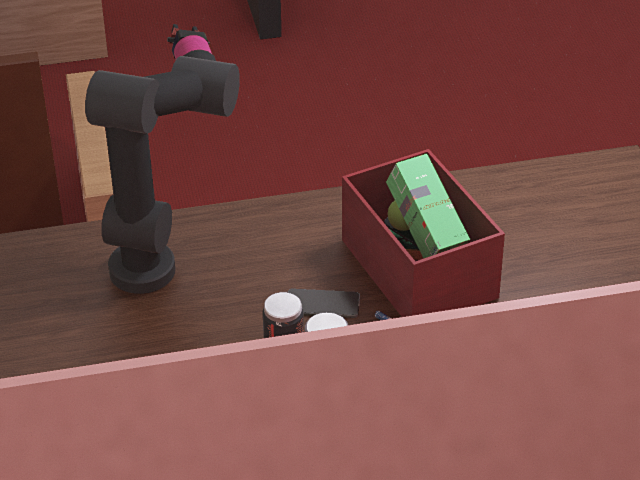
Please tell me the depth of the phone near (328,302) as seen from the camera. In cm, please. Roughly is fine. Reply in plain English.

317 centimetres or so.

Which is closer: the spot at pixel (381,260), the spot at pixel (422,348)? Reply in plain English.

The spot at pixel (422,348) is closer to the camera.

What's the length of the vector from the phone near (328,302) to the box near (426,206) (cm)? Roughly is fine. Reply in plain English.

Estimated: 28 centimetres.

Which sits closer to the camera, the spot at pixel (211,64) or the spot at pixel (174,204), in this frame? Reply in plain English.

The spot at pixel (211,64) is closest.

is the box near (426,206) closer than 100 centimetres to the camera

No

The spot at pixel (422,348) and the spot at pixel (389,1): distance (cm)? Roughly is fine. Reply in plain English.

The distance is about 313 centimetres.

